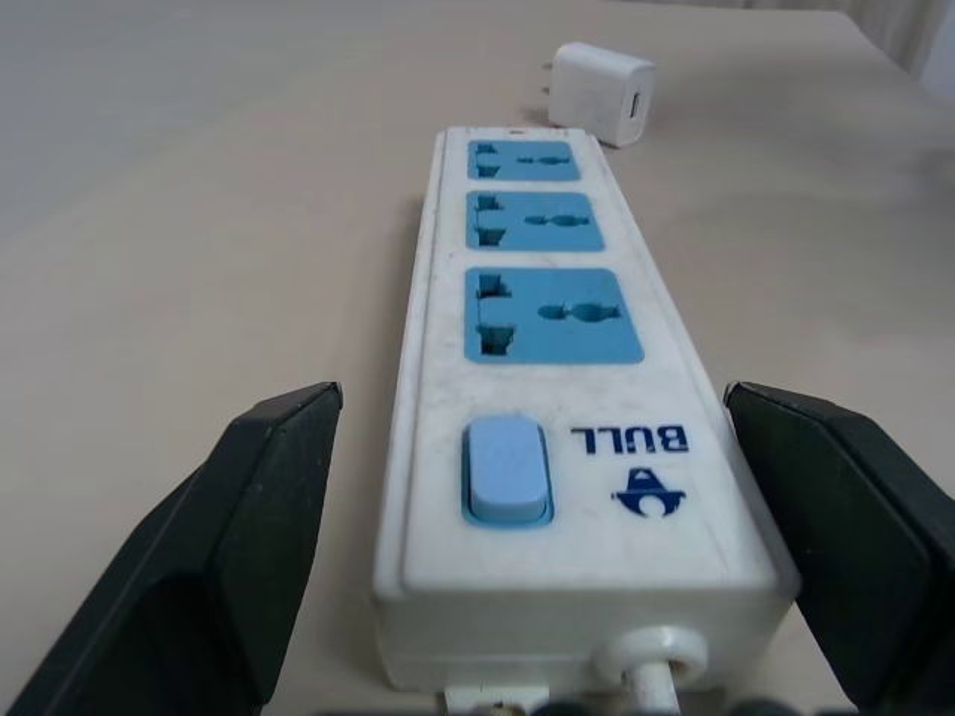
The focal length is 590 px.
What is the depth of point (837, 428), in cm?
7.5
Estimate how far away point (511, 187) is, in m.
0.164
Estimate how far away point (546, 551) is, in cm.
7.6
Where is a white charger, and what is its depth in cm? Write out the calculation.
Location: (602, 88)
Endpoints: (550, 82), (647, 107)
Apparent size = √((647 - 550)² + (107 - 82)²) = 100 px
Real size ≈ 4.7 cm
Distance from the camera = focal length · real size / apparent size = 590 · 4.7 / 100 = 27.7 cm
